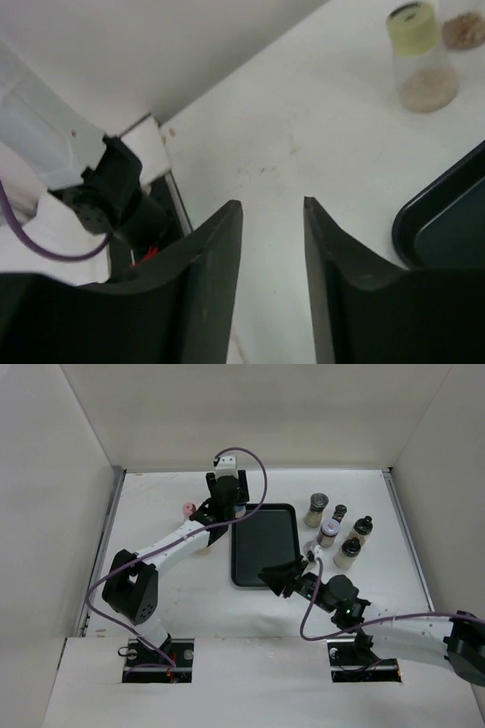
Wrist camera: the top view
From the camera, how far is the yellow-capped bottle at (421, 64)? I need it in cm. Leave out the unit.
36.5
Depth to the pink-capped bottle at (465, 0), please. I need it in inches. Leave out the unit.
15.7
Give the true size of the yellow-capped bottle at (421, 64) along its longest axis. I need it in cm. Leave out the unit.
11.6
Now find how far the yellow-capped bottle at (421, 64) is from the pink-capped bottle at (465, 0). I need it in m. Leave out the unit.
0.109
